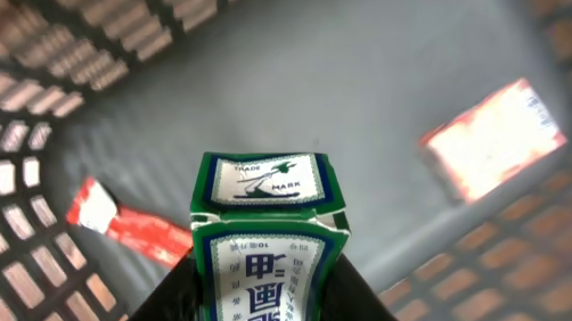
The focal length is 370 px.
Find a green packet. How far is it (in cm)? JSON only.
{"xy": [270, 229], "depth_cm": 7.0}
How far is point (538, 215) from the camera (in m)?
0.24
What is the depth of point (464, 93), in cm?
26.9
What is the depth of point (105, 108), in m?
0.26
